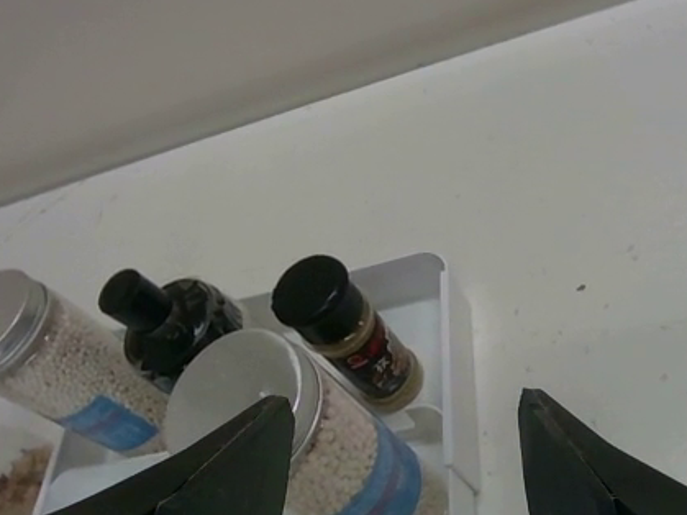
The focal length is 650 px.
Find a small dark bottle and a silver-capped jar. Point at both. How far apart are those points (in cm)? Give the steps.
Small dark bottle: pixel (172, 322), depth ≈ 31.5 cm
Silver-capped jar: pixel (9, 335), depth ≈ 30.4 cm
Offset across the image ≈ 7.5 cm
Depth offset = 31.5 - 30.4 = 1.1 cm
Total distance = √(offset across the image² + depth offset²) = √(7.5² + 1.1²) = 7.6 cm
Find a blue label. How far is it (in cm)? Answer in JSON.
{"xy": [104, 420], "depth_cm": 35.9}
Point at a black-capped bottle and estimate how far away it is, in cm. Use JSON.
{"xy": [315, 300], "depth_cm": 30.3}
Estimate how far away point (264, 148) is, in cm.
57.7
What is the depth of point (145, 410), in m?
0.375
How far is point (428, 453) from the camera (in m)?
0.354
